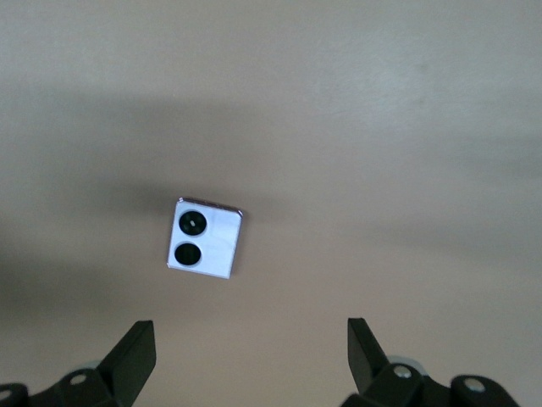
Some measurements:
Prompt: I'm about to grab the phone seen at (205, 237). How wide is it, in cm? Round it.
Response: 8

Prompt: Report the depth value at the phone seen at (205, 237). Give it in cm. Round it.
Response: 38

